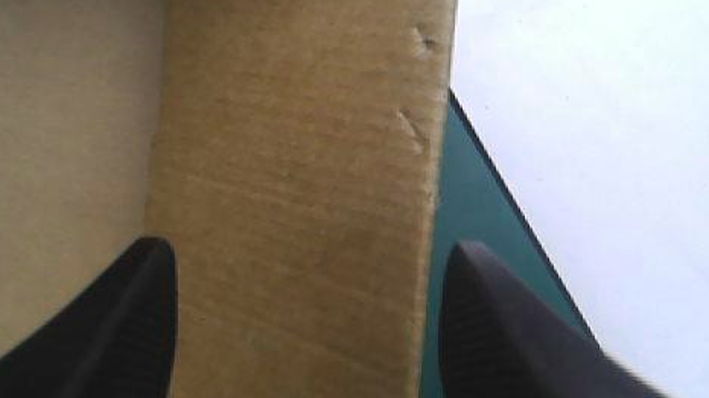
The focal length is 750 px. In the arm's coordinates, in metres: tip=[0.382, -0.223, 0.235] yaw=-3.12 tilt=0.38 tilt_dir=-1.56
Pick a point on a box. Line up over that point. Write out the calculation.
Box: at (87, 47)
Going straight down, the gripper lands at: (300, 188)
Offset right in the picture ≈ -0.080 m
Offset up in the picture ≈ 0.051 m
Picture right, in the arm's axes = (cos(yaw), sin(yaw)) = (cos(-3.12), sin(-3.12)) = (-1.000, -0.022)
Picture up, in the arm's axes = (-sin(yaw), cos(yaw)) = (0.022, -1.000)
Move = offset right · picture right + offset up · picture up = -0.080 · (-1.000, -0.022) + 0.051 · (0.022, -1.000) = (0.081, -0.049) m
Goal = tip + move = (0.382, -0.223) + (0.081, -0.049) = (0.463, -0.272) m
Distance to move = √(0.081² + (-0.049)²) = 0.095 m
Already lined up (within 0.02 m)? 0.095 ≥ 0.02, so no
